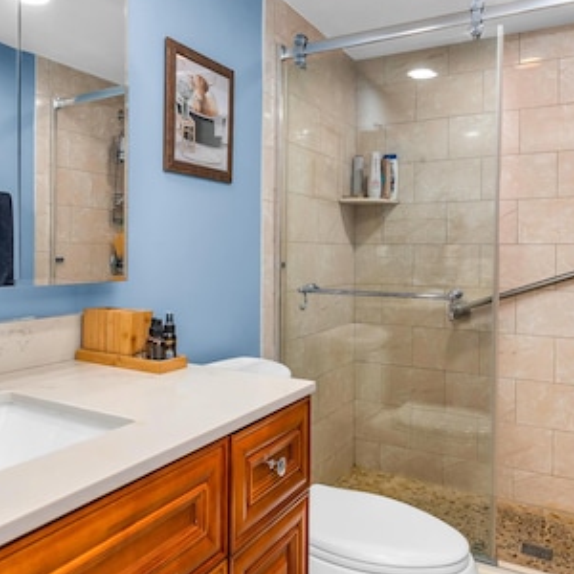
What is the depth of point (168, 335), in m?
1.44
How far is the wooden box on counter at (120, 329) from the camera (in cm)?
145.3
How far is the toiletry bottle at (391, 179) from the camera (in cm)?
249.2
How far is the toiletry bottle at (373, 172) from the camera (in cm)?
253.7
